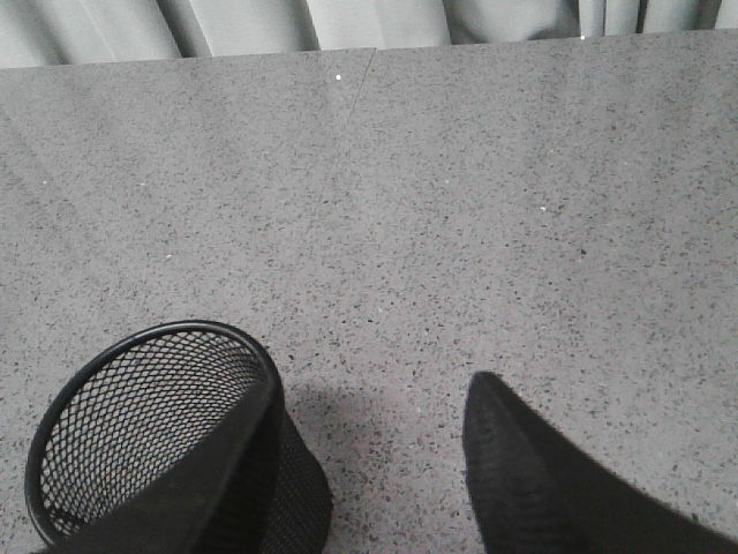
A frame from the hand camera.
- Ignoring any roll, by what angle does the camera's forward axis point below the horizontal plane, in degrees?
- around 48 deg
